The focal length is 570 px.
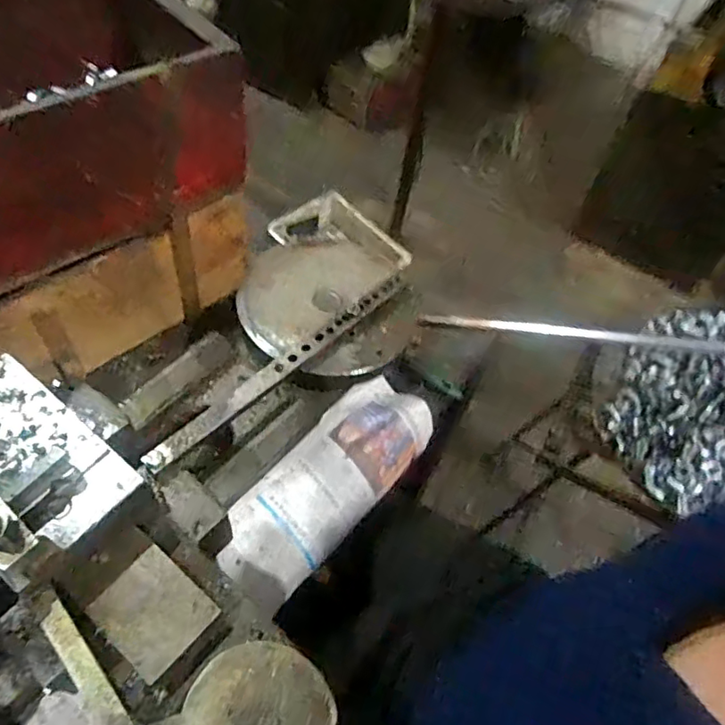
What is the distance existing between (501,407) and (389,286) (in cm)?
102.1

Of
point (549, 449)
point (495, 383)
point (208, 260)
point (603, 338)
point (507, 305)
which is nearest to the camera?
point (603, 338)

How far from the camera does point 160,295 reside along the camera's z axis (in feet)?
2.309

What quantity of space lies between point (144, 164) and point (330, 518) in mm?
404

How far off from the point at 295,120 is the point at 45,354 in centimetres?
210.9

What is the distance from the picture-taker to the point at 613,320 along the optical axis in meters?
2.075

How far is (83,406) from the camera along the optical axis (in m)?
0.508

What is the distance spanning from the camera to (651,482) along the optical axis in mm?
741

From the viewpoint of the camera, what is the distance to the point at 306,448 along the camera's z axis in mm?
630

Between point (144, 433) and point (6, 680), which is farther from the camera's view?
point (144, 433)

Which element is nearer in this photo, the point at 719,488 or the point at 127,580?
the point at 127,580

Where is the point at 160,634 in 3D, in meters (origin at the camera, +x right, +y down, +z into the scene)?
(-0.145, 0.195, 0.384)

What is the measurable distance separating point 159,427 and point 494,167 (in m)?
2.016

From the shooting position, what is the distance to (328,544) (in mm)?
600

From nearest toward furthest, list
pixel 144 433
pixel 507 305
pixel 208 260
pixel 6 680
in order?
pixel 6 680 < pixel 144 433 < pixel 208 260 < pixel 507 305

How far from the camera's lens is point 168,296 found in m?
0.714

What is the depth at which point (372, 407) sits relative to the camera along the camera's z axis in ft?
2.221

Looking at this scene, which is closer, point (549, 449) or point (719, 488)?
point (719, 488)

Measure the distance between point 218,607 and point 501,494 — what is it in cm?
118.2

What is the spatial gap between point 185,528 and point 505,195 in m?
2.127

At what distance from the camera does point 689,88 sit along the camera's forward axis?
73.90 inches

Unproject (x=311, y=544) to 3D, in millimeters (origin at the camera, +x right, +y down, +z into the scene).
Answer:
(-55, 193, 591)

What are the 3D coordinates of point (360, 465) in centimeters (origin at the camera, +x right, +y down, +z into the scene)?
(-0.4, 11.7, 63.7)
